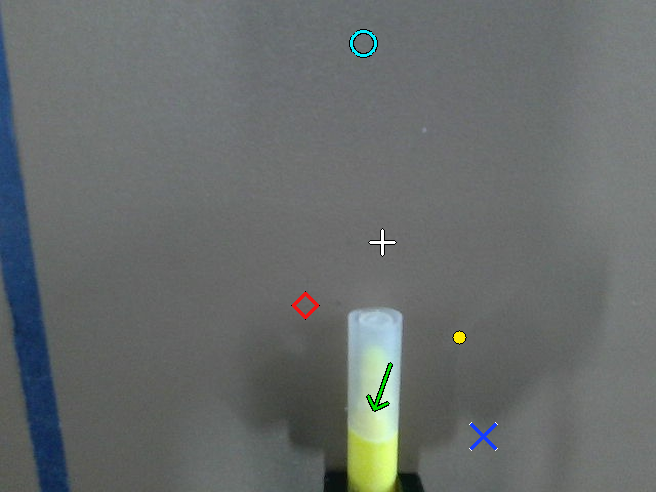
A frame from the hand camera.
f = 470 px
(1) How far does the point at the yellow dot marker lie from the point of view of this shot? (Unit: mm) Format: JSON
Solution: {"result_mm": 148}
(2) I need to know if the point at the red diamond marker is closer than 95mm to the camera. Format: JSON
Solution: {"result": false}
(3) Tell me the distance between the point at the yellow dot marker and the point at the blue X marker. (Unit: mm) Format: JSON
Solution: {"result_mm": 37}
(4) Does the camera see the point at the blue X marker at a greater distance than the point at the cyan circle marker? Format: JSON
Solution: {"result": true}
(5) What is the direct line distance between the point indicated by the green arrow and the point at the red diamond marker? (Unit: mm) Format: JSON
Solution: {"result_mm": 36}
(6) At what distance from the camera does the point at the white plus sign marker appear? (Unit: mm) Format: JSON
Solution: {"result_mm": 140}
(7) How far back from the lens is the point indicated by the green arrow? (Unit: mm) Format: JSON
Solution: {"result_mm": 134}
